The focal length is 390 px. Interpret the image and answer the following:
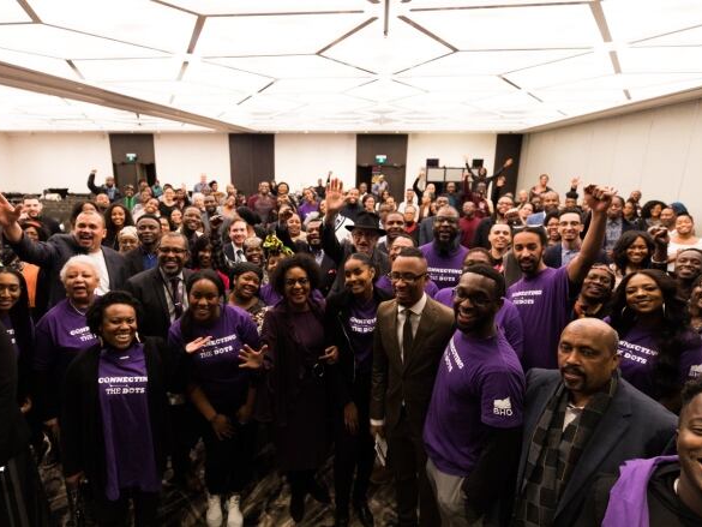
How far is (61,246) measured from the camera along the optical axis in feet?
9.59

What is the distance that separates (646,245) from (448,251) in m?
1.43

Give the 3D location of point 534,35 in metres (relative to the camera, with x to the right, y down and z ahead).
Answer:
(1.68, -2.12, 3.77)

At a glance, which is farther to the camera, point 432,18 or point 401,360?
point 432,18

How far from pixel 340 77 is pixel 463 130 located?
9.02 meters

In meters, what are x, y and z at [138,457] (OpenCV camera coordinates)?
(-1.08, 0.99, 1.91)

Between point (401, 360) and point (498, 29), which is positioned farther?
point (498, 29)

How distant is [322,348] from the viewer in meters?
2.25

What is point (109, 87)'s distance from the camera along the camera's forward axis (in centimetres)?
585

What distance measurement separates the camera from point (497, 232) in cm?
359

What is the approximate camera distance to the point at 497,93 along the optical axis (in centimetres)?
670

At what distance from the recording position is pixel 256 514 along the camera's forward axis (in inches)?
98.0

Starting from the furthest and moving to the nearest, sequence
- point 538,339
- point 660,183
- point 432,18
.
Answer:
point 660,183, point 432,18, point 538,339

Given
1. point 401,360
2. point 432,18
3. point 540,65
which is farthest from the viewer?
point 540,65

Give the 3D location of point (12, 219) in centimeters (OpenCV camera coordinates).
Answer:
(-217, -28, 234)

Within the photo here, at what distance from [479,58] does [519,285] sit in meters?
3.08

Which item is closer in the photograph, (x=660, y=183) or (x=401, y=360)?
(x=401, y=360)

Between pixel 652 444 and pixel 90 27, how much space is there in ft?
15.1

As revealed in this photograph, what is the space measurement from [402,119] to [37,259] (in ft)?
31.3

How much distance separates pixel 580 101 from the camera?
25.3ft

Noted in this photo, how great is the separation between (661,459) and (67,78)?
702cm

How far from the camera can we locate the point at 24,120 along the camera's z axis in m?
11.0

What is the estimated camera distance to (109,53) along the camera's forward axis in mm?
4081
